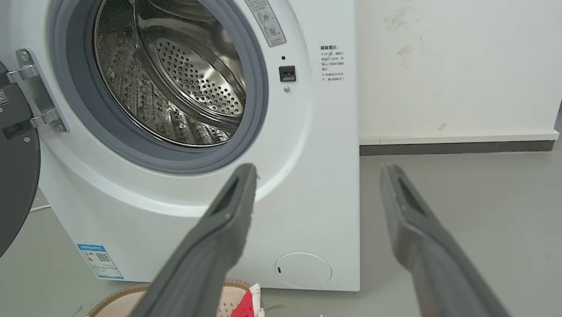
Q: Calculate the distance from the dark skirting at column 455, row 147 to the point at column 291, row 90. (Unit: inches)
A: about 33.1 inches
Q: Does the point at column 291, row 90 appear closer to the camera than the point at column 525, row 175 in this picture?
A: yes
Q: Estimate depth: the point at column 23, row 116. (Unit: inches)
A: about 20.5 inches
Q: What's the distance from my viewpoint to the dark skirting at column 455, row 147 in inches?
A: about 41.3 inches
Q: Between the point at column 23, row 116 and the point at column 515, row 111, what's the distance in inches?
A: about 48.7 inches
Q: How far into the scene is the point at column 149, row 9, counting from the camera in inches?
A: about 32.3 inches
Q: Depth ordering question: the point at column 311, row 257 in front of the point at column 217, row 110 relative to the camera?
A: yes
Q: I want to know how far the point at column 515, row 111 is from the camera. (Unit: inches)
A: about 37.3 inches
